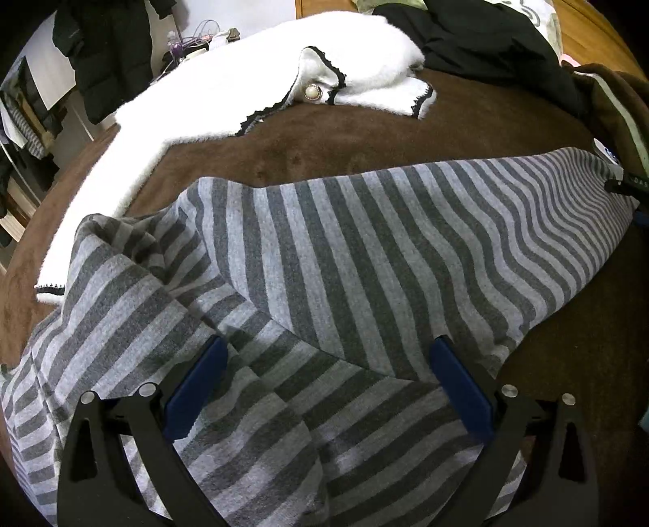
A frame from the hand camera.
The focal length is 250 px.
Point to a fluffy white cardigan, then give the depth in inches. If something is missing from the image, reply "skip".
(243, 89), 8 inches

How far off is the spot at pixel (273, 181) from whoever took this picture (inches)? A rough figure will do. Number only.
6

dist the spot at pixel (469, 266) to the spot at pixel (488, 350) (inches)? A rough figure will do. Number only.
2

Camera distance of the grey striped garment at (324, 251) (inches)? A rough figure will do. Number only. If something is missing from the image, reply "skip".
5

